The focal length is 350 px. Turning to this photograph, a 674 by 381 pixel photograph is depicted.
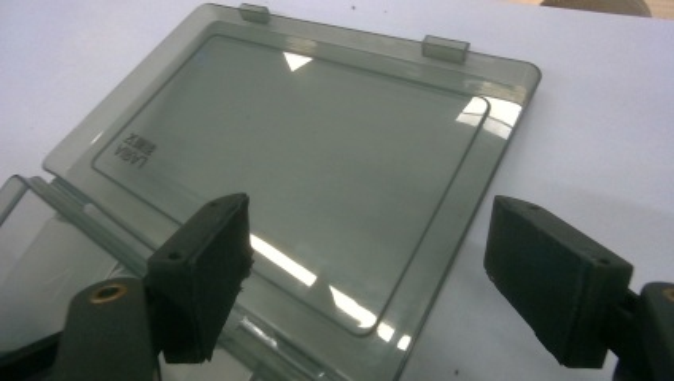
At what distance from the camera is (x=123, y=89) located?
237 mm

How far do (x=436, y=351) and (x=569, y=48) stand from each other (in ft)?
0.453

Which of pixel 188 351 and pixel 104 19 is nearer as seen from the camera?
pixel 188 351

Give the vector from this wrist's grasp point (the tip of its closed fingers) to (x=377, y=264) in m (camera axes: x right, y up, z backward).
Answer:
(0.008, -0.023, -0.027)

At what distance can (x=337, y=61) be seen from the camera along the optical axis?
186mm

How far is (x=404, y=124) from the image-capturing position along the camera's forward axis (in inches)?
6.27

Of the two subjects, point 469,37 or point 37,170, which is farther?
point 37,170

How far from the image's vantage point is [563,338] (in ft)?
0.229

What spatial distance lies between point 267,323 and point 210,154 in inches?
3.94

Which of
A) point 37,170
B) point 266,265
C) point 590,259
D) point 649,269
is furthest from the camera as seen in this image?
point 37,170

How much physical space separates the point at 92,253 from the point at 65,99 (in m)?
0.144

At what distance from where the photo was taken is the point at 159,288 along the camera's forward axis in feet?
0.213

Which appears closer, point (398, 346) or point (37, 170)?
point (398, 346)

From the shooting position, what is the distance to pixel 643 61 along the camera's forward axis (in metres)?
0.137

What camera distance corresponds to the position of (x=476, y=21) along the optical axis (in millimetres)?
169

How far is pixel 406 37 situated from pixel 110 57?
0.222 meters

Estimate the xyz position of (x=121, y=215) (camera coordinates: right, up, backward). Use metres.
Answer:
(-0.120, -0.014, -0.192)

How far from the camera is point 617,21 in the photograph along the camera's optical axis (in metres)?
0.147

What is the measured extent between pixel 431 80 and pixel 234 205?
0.118 meters

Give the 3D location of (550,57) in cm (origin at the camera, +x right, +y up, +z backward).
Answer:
(9.3, 5.8, -14.9)

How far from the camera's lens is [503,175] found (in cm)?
13.7

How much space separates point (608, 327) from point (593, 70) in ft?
0.394

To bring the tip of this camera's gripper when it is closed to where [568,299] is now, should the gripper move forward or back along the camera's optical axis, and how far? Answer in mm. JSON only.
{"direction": "back", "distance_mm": 44}

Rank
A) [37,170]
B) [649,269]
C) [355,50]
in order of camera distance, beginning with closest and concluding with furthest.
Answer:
[649,269] → [355,50] → [37,170]

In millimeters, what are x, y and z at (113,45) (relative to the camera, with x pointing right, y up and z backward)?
(-171, 112, -264)

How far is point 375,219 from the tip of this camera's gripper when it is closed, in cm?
3.5

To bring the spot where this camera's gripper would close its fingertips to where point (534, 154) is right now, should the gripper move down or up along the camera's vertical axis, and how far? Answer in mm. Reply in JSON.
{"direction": "up", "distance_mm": 21}
